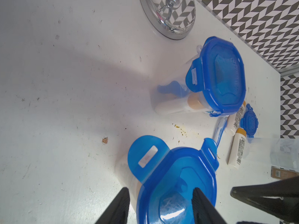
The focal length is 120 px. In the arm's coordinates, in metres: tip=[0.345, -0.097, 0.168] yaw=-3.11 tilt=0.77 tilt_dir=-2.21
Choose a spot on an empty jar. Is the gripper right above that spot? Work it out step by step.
Empty jar: pixel (288, 155)
Going straight down, the gripper lands at: (112, 159)
Offset right in the picture ≈ 0.404 m
Offset up in the picture ≈ -0.008 m (measured parallel to the ground, though from here the point appears above the landing spot)
Picture right, in the arm's axes = (cos(yaw), sin(yaw)) = (cos(-3.11), sin(-3.11)) = (-1.000, -0.032)
Picture up, in the arm's axes = (-sin(yaw), cos(yaw)) = (0.032, -1.000)
Move = offset right × picture right + offset up × picture up = 0.404 × (-1.000, -0.032) + (-0.008) × (0.032, -1.000) = (-0.404, -0.005) m
Target = tip + move = (0.345, -0.097) + (-0.404, -0.005) = (-0.059, -0.102) m
Length of the move = √((-0.404)² + (-0.005)²) = 0.404 m
Lined up (within 0.02 m)? 0.404 ≥ 0.02, so no
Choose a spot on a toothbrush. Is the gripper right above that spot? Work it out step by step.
Toothbrush: pixel (220, 129)
Going straight down, the gripper lands at: (112, 159)
Offset right in the picture ≈ 0.296 m
Offset up in the picture ≈ 0.056 m
Picture right, in the arm's axes = (cos(yaw), sin(yaw)) = (cos(-3.11), sin(-3.11)) = (-1.000, -0.032)
Picture up, in the arm's axes = (-sin(yaw), cos(yaw)) = (0.032, -1.000)
Move = offset right × picture right + offset up × picture up = 0.296 × (-1.000, -0.032) + 0.056 × (0.032, -1.000) = (-0.294, -0.065) m
Target = tip + move = (0.345, -0.097) + (-0.294, -0.065) = (0.051, -0.162) m
Length of the move = √((-0.294)² + (-0.065)²) = 0.301 m
Lined up (within 0.02 m)? 0.301 ≥ 0.02, so no
